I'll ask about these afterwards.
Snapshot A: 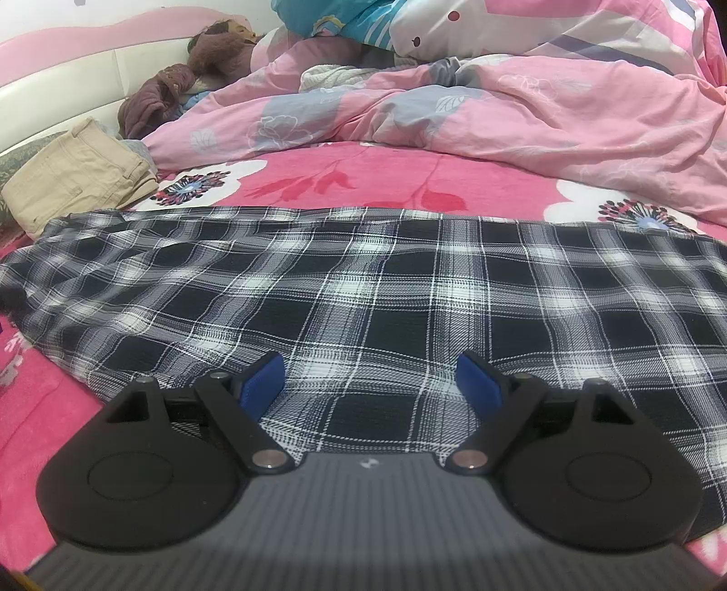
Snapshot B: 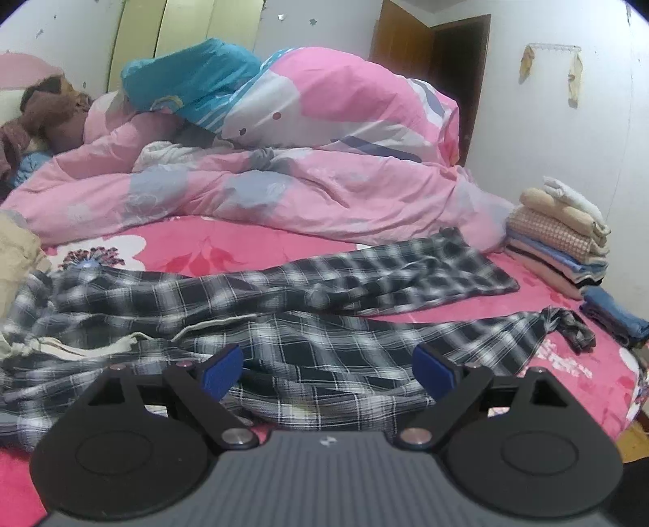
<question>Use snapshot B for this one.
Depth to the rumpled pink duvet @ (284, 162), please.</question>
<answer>roughly 735 mm</answer>
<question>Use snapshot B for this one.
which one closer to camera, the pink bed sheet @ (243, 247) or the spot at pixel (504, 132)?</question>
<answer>the pink bed sheet @ (243, 247)</answer>
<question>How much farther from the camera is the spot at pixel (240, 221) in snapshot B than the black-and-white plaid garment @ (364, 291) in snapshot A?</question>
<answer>477 mm</answer>
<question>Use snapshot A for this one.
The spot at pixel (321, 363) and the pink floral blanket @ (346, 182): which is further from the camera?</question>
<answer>the pink floral blanket @ (346, 182)</answer>
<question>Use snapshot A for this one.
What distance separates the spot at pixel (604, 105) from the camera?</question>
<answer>roughly 372 mm</answer>
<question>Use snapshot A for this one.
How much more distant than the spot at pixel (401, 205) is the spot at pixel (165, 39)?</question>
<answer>roughly 555 mm</answer>
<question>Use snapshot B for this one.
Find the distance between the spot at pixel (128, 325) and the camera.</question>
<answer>roughly 295 mm</answer>
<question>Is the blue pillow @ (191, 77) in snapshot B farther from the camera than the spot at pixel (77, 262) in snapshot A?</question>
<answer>yes</answer>
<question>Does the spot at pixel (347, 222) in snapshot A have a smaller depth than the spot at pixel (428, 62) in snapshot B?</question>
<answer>yes</answer>
